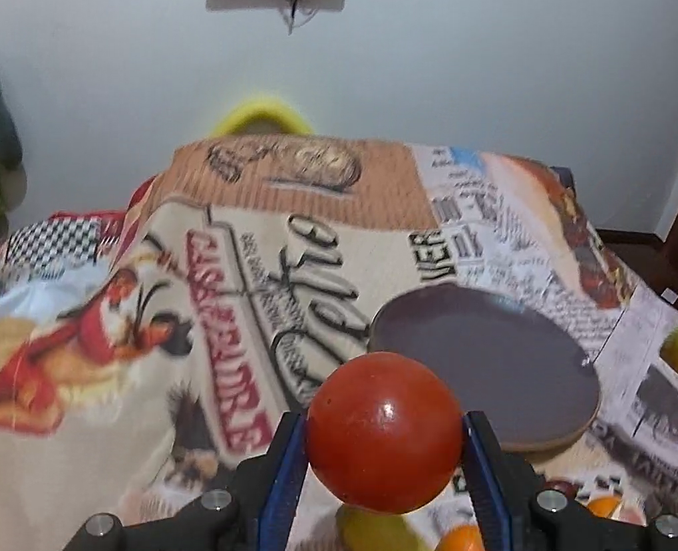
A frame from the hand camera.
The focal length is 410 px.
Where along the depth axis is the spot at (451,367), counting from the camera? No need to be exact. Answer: It's about 12in away.
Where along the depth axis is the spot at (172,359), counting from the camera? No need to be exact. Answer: It's about 11in away.
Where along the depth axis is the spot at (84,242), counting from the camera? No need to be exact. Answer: It's about 26in away.
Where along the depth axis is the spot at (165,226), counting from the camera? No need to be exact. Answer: It's about 15in away.
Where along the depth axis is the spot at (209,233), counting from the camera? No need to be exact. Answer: It's about 17in away.
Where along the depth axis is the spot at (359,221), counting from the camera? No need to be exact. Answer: It's about 20in away.
